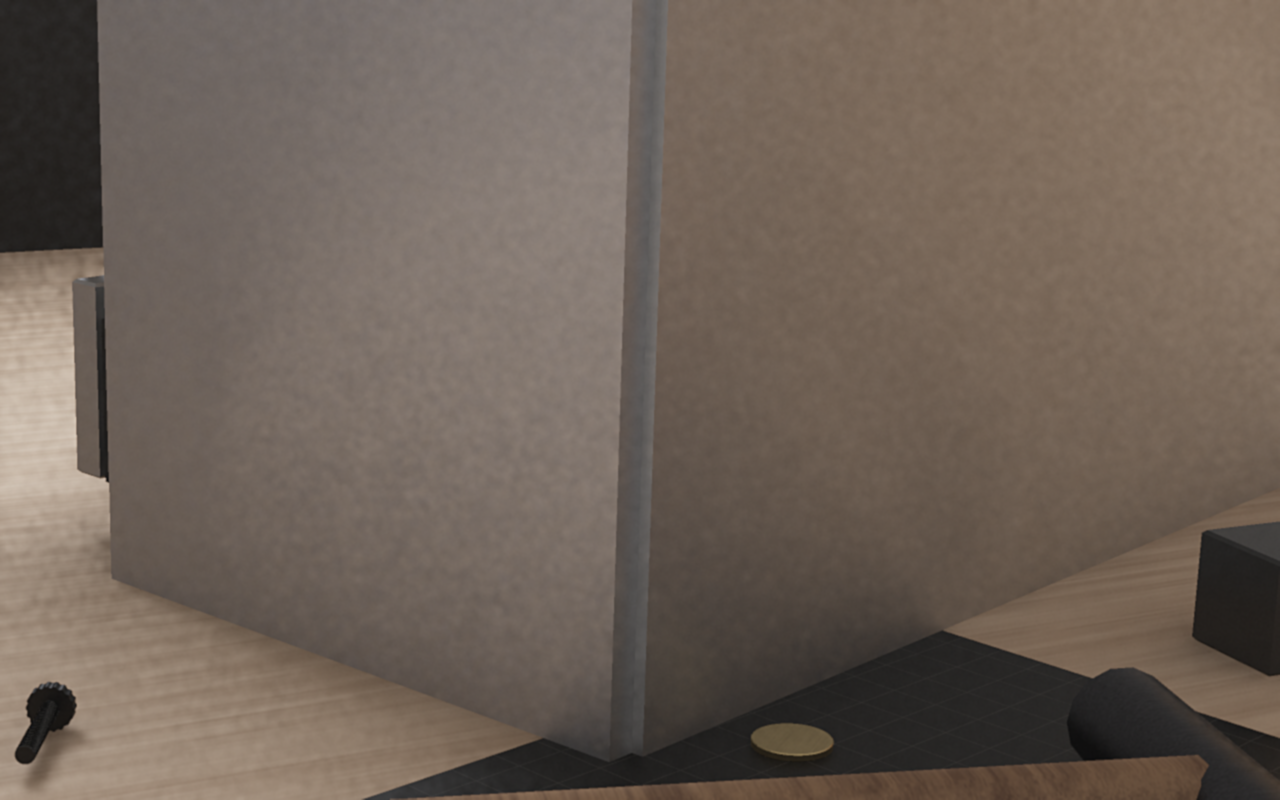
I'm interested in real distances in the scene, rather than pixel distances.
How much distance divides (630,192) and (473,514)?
0.099 metres

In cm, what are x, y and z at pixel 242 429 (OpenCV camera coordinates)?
(-11.0, 0.8, 62.3)

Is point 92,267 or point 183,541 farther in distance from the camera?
point 92,267

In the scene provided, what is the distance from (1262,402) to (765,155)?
1.032 feet

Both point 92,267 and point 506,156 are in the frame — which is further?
point 92,267

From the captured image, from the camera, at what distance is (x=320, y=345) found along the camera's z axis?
0.596m

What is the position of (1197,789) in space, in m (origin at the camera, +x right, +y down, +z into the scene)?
(0.121, 0.084, 0.488)

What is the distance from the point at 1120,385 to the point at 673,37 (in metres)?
0.255

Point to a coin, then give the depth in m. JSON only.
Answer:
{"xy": [792, 742], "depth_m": 0.560}

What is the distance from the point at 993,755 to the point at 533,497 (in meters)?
0.132

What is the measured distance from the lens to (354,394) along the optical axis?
1.935ft

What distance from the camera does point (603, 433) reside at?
0.534 meters

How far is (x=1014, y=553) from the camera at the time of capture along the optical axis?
67.7cm

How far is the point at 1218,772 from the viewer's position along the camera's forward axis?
48.9 centimetres

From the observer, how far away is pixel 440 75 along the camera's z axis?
551 mm

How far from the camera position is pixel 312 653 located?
2.029 ft

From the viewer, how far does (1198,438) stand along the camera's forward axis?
0.759m

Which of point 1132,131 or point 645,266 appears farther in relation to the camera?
point 1132,131
